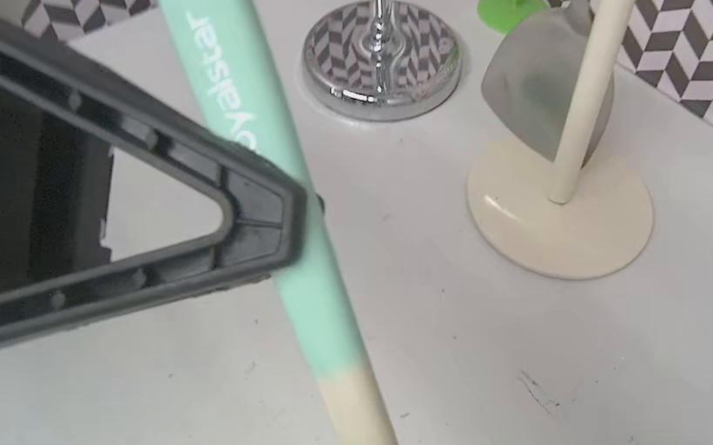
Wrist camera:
Is the point at (199, 416) nearer to the camera than the cream rack seen at (560, 233), or the other way round?
=> point at (199, 416)
The point at (523, 259) is less than 700 mm from camera, true? Write 1 for yes and 0 for no.
=> 1
how far apart the point at (460, 205) and the cream rack seen at (560, 233)
Give it in mm. Number only.
=> 74
Range to the point at (581, 296) in mm? Number only.
=> 410
Of the point at (573, 377) and the point at (460, 205), which has the smaller depth?
=> point at (573, 377)
